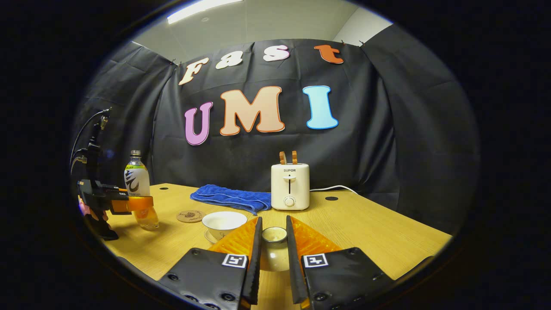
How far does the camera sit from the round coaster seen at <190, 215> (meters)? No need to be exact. 0.34 m
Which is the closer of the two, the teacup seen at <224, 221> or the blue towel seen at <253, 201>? the teacup
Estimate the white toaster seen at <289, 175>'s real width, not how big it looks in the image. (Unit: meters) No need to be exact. 0.13 m
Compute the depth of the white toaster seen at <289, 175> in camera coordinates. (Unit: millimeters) 439 mm
